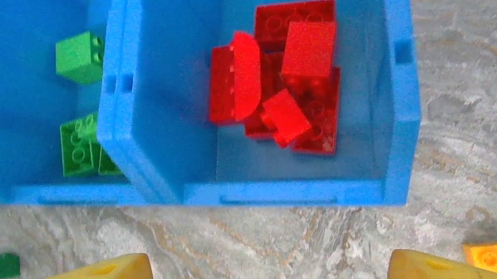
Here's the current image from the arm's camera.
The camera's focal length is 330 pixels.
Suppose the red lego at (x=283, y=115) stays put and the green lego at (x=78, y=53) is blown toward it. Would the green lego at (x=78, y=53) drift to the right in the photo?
Yes
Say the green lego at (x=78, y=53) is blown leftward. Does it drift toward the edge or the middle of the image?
The edge
